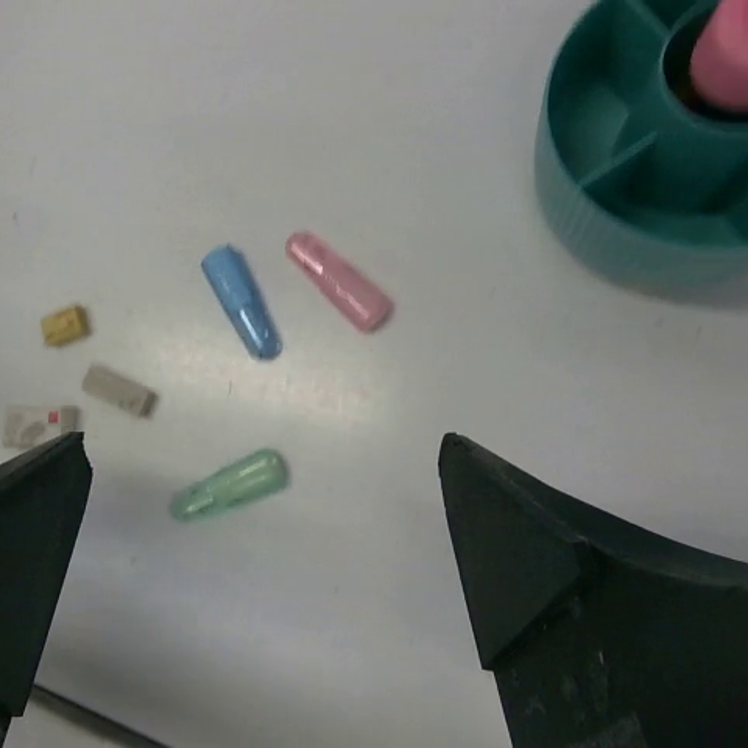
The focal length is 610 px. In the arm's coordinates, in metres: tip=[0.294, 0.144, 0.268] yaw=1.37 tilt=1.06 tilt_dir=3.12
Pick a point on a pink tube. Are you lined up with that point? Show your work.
Pink tube: pixel (733, 55)
Where the gripper would land if lowered straight down: (400, 460)
Offset right in the image ≈ 0.146 m
Offset up in the image ≈ 0.142 m
Image right, in the arm's axes = (cos(yaw), sin(yaw)) = (cos(1.37), sin(1.37)) = (0.199, 0.980)
Image up, in the arm's axes = (-sin(yaw), cos(yaw)) = (-0.980, 0.199)
Move = offset right × image right + offset up × image up = 0.146 × (0.199, 0.980) + 0.142 × (-0.980, 0.199) = (-0.110, 0.171) m
Target = tip + move = (0.294, 0.144) + (-0.110, 0.171) = (0.184, 0.315) m
Length of the move = √((-0.110)² + 0.171²) = 0.203 m
Lined up (within 0.02 m)? 0.203 ≥ 0.02, so no
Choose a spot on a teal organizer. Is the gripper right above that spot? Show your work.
Teal organizer: pixel (616, 234)
Where the gripper would land if lowered straight down: (400, 460)
Offset right in the image ≈ 0.115 m
Offset up in the image ≈ 0.101 m
Image right, in the arm's axes = (cos(yaw), sin(yaw)) = (cos(1.37), sin(1.37)) = (0.199, 0.980)
Image up, in the arm's axes = (-sin(yaw), cos(yaw)) = (-0.980, 0.199)
Move = offset right × image right + offset up × image up = 0.115 × (0.199, 0.980) + 0.101 × (-0.980, 0.199) = (-0.076, 0.133) m
Target = tip + move = (0.294, 0.144) + (-0.076, 0.133) = (0.218, 0.277) m
Length of the move = √((-0.076)² + 0.133²) = 0.153 m
Lined up (within 0.02 m)? 0.153 ≥ 0.02, so no
